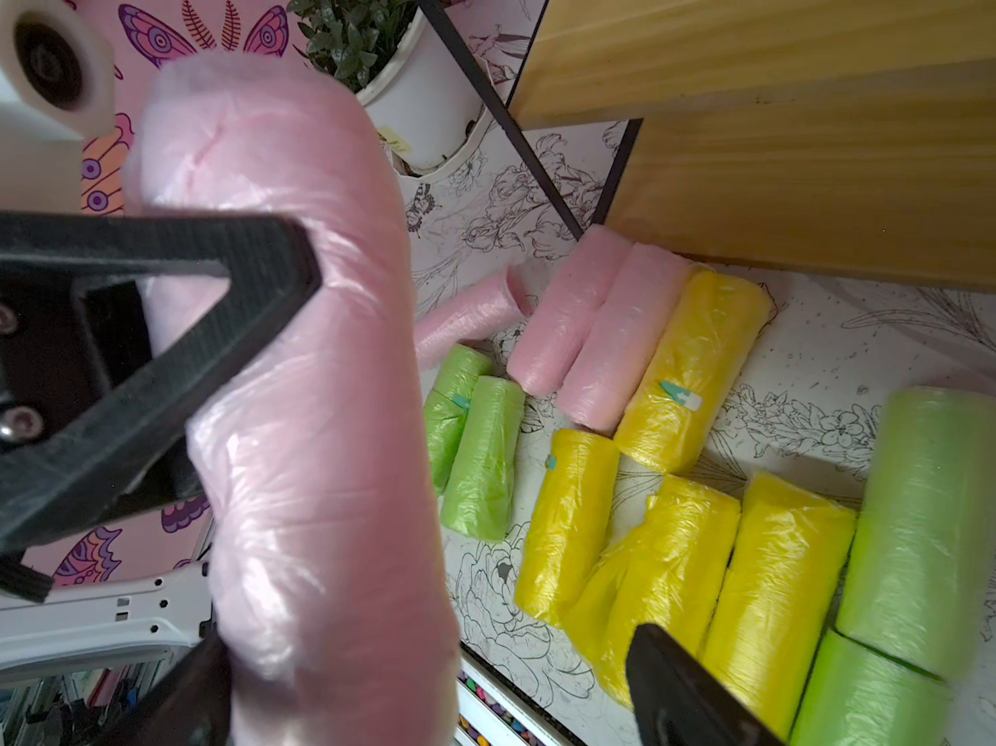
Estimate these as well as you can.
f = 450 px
Q: If they were matching objects, which would take up fewer pixels in this wrist-camera shot, the yellow roll at pixel (796, 530) or the green roll at pixel (482, 479)?
A: The green roll.
Q: If a tracker's offset is estimated x minus true x (rightward positive), and it put the estimate on the yellow roll at pixel (796, 530) when the truth was the green roll at pixel (482, 479), is the offset negative or positive?
A: Positive.
Q: Rotate this image 180 degrees: would the pink roll at pixel (607, 370) then appear lower than the yellow roll at pixel (796, 530)?
A: Yes.
Q: Sweeping a sheet leftward across the whole view, which ends up covered last: the green roll at pixel (482, 479) or the yellow roll at pixel (796, 530)?
A: The green roll.
